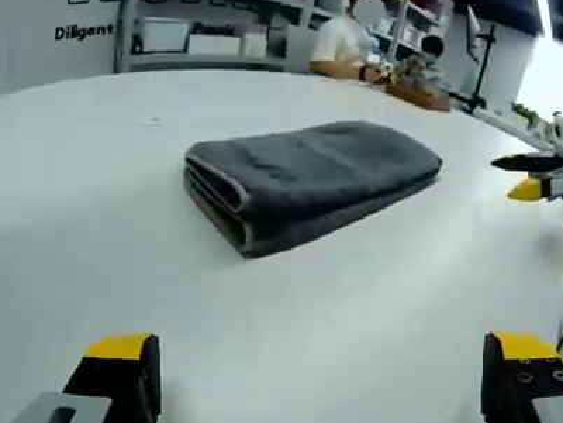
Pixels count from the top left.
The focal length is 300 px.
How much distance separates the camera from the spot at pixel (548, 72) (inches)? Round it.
128 in
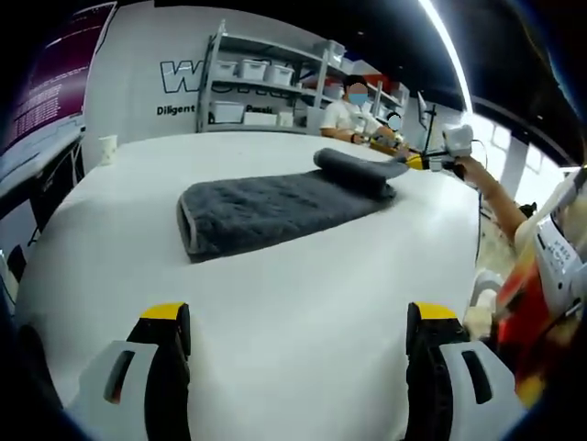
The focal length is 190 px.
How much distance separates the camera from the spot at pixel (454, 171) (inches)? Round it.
14 in
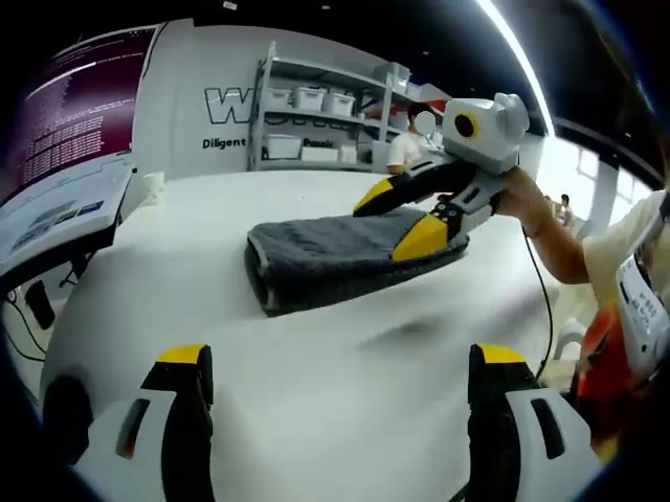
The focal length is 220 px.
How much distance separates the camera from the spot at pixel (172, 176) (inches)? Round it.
74 in
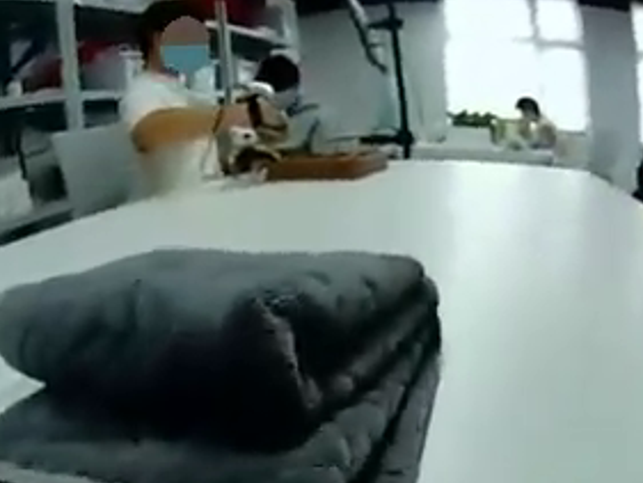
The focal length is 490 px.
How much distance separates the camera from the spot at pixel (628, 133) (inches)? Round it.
188 in
